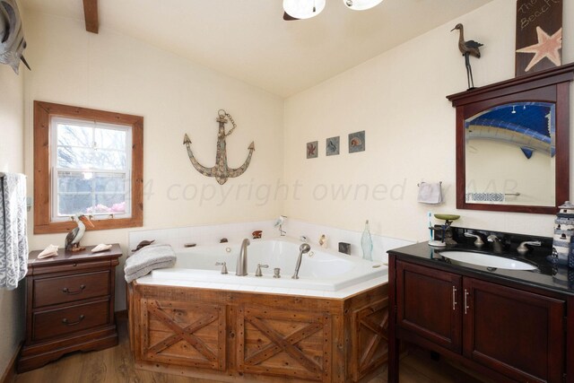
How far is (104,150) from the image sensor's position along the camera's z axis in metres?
2.58

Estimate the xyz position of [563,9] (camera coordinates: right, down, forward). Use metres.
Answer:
(1.61, -1.06, 1.50)

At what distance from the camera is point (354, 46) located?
238cm

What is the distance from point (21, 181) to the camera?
1543 millimetres

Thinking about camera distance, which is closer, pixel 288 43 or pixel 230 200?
pixel 288 43

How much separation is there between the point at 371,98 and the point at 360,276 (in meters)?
1.72

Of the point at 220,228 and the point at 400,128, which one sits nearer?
the point at 400,128

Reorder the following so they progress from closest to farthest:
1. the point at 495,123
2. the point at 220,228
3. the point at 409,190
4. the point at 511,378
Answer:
the point at 511,378
the point at 495,123
the point at 409,190
the point at 220,228

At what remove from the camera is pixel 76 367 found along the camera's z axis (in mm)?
1983

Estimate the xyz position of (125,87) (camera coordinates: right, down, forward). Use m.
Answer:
(-1.67, -1.07, 2.65)

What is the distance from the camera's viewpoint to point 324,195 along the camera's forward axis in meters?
3.12

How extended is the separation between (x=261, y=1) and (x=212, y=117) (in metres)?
1.47

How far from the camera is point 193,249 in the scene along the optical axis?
281 centimetres

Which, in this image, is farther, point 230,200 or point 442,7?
point 230,200

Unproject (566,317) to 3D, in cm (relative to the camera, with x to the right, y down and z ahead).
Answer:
(116, 52, 107)

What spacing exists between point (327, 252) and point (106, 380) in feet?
6.75

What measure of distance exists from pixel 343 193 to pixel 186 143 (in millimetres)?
1883

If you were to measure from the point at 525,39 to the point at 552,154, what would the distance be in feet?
2.45

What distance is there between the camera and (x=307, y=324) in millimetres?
1723

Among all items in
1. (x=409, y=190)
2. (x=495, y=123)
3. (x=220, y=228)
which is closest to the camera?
(x=495, y=123)

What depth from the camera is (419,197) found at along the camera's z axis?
6.97ft

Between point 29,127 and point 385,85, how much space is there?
10.5 ft

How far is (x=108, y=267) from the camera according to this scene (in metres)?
2.20
